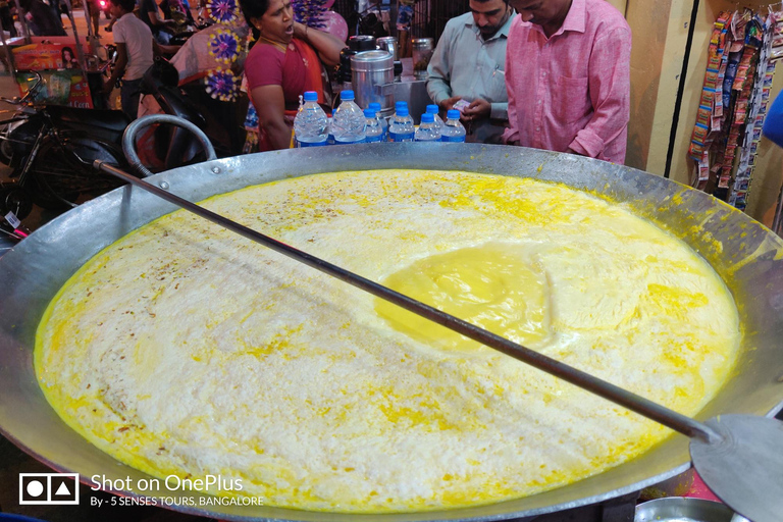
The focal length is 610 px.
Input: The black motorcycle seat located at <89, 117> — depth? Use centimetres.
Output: 310 centimeters
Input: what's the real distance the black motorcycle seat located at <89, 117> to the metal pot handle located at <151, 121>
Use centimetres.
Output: 209 centimeters
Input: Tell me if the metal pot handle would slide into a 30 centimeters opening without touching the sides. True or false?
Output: true
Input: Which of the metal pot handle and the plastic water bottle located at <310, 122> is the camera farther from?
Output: the plastic water bottle
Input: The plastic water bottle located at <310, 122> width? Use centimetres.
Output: 10 centimeters
